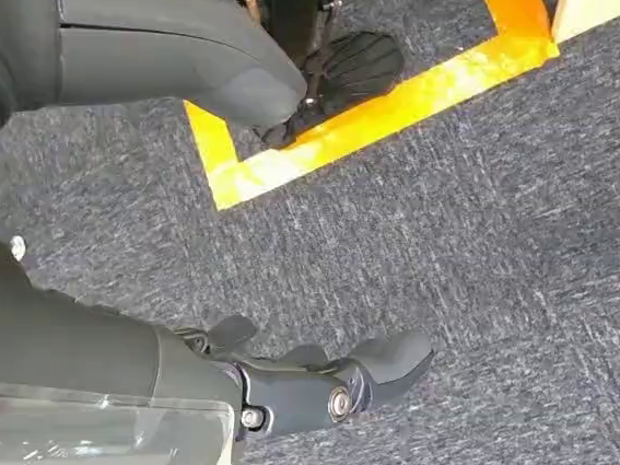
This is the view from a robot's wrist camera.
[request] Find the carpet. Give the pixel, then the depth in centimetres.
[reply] [518, 232], 62.8cm
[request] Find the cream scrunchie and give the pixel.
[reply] I don't see a cream scrunchie.
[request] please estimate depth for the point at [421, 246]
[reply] Relative to the camera, the point at [421, 246] sits at a depth of 67.1cm.
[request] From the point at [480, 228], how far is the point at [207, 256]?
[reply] Straight-line distance, the point at [480, 228] to the point at [207, 256]: 43.1cm.
